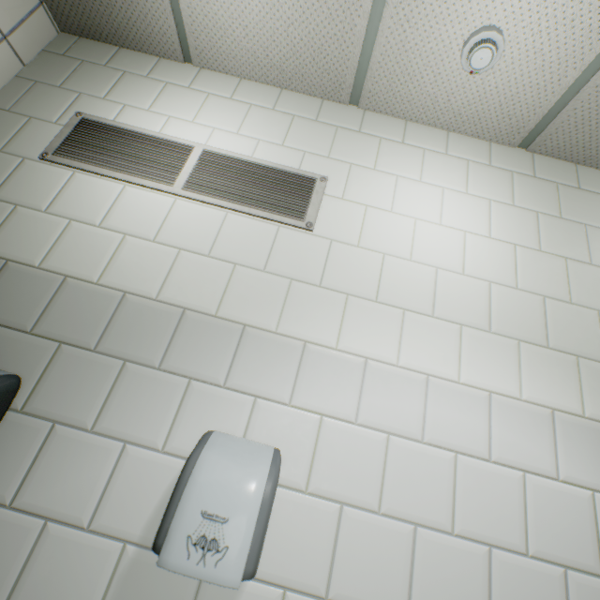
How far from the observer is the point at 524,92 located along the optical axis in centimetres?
148

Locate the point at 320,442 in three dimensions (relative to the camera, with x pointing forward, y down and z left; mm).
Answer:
(1056, 503, -71)

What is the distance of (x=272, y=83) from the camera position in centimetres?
175

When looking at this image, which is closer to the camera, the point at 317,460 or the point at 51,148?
the point at 317,460

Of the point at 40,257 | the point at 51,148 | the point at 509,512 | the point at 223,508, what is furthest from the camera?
the point at 51,148

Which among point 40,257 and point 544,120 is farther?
point 544,120

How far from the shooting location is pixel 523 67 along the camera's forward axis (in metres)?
1.40

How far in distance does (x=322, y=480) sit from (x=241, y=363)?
0.49 meters

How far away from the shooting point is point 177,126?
158cm

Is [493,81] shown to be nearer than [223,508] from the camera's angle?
No

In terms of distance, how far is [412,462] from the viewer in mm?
1057

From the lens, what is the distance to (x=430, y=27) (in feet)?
4.44

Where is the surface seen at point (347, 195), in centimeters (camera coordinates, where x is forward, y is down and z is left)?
(150, -52, -24)

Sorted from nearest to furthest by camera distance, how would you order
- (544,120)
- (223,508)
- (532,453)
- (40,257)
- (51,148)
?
(223,508) < (532,453) < (40,257) < (51,148) < (544,120)

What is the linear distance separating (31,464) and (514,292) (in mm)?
1960

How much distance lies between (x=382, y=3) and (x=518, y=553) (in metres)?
2.20

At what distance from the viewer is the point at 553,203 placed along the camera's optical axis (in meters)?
1.59

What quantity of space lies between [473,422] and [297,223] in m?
1.08

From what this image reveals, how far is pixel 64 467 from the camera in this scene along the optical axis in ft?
3.17

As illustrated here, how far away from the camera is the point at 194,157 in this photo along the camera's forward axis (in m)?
1.49

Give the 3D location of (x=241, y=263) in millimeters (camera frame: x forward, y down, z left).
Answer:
(1301, -157, 254)

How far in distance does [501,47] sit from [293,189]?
3.57 ft

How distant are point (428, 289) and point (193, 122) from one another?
1.48 meters
